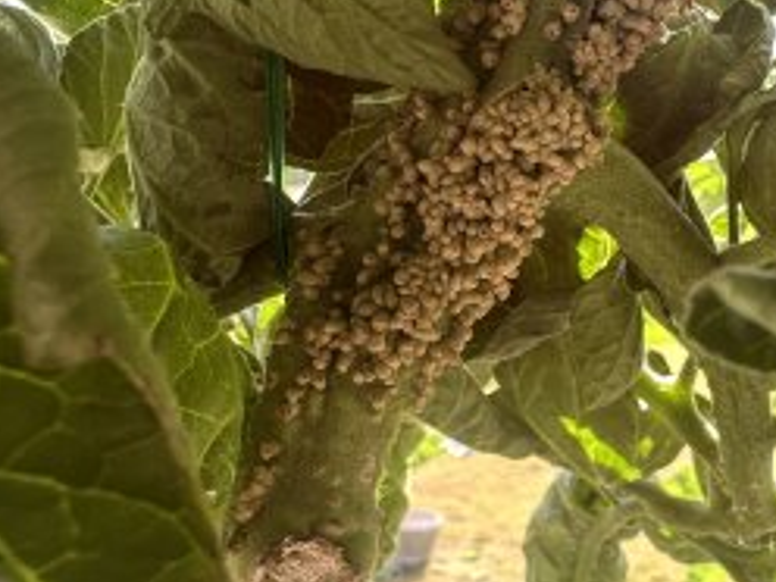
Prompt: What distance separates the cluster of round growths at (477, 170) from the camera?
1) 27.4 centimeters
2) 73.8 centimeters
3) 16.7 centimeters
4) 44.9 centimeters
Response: 1)

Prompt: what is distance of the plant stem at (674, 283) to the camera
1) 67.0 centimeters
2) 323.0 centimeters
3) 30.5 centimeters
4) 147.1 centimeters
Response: 3)

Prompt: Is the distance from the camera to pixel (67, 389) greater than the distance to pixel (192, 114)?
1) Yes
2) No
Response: 2)

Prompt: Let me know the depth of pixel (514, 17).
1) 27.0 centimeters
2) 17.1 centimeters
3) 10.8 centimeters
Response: 1)

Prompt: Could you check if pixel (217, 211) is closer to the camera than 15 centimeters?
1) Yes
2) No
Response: 2)

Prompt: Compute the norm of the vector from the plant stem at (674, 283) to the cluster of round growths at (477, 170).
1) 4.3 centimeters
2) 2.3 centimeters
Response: 1)

